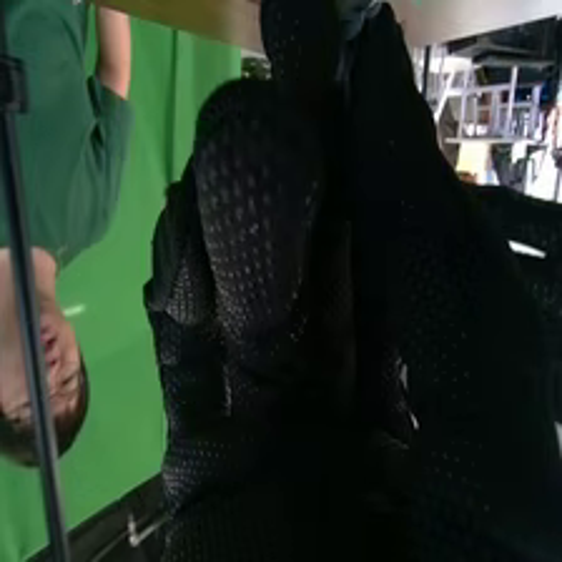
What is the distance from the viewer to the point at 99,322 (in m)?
1.239

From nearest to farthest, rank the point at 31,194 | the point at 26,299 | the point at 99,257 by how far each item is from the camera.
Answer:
the point at 26,299, the point at 31,194, the point at 99,257

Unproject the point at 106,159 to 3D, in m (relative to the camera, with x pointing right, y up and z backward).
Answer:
(-0.514, 0.196, -0.816)

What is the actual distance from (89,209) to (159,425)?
934mm

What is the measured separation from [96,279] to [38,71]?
71.1cm

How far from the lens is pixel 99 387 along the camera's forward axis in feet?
4.190

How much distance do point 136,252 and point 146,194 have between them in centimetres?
15.8

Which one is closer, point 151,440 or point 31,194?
point 31,194

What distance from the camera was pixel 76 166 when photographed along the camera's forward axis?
27.83 inches

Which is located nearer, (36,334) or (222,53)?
(36,334)

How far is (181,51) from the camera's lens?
1.268 metres

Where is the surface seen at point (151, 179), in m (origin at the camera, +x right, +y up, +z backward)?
(-0.616, 0.262, -1.317)

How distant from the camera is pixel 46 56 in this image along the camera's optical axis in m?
0.611

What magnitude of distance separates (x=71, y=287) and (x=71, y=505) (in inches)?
22.36

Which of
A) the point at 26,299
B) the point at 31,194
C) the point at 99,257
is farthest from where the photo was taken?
the point at 99,257

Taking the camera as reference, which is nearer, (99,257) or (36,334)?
(36,334)

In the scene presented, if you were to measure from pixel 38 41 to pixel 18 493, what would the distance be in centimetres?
105.8

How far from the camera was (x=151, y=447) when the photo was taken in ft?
4.969

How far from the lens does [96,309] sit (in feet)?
4.022

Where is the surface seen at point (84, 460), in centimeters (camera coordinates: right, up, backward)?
(-90.3, -46.1, -127.0)

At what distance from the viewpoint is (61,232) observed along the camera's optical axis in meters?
0.692

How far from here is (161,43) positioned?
1254 mm

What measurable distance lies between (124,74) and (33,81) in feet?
0.873
